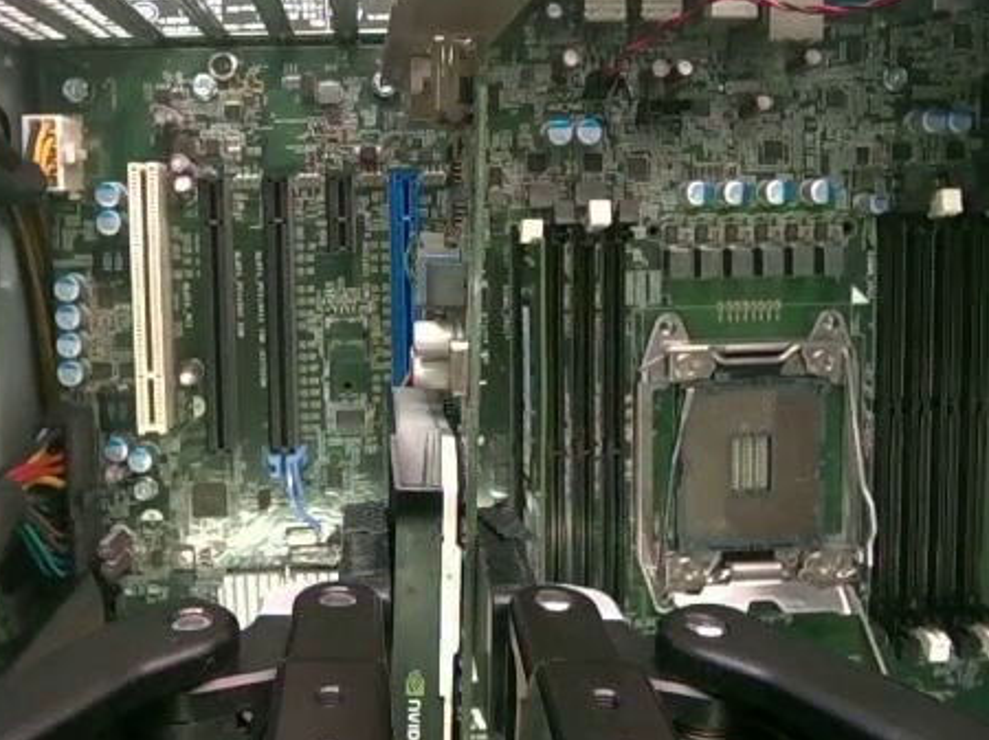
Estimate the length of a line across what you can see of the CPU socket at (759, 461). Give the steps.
Actual size: about 7.9 cm
Endpoints: (634, 461), (862, 461)
Size in the image = 862 - 634 = 228 px
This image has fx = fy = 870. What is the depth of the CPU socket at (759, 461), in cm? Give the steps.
Distance = focal length * actual size / size in the image = 870 * 7.9 / 228 = 30.1 cm
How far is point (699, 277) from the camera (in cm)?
28.5
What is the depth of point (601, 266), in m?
0.29
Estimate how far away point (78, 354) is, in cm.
27.8
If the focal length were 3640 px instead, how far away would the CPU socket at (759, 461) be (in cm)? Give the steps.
Distance = focal length * actual size / size in the image = 3640 * 7.9 / 228 = 126.1 cm
